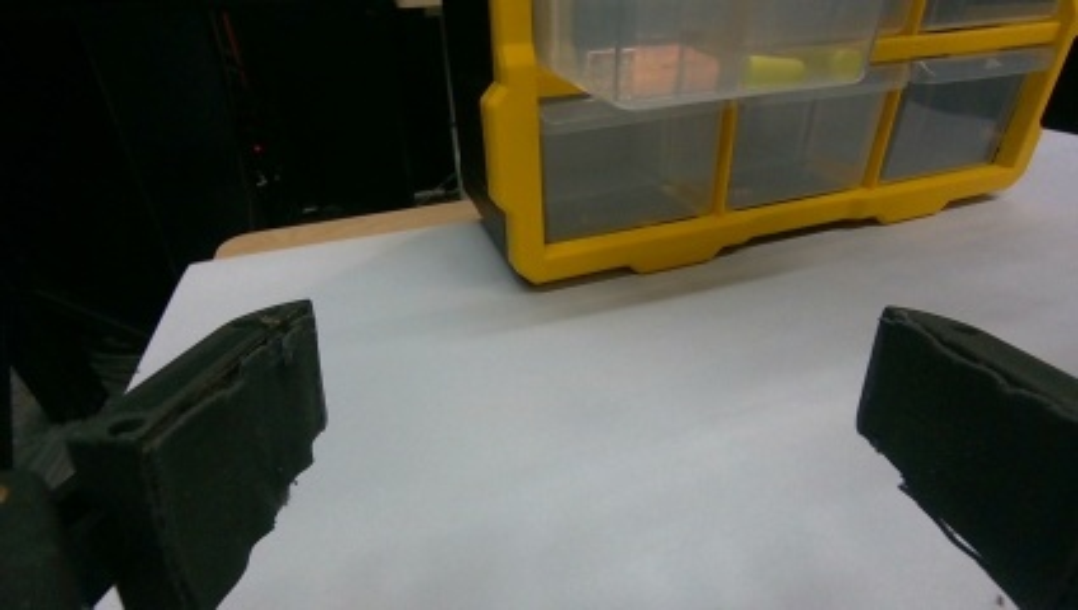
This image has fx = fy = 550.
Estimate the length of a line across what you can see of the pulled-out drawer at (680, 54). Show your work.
Real span: about 13.9 cm
Edges: (540, 54), (868, 54)
Span in the image = 868 - 540 = 328 px
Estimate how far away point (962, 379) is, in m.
0.07
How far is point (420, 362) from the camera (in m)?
0.27
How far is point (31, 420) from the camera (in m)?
1.21
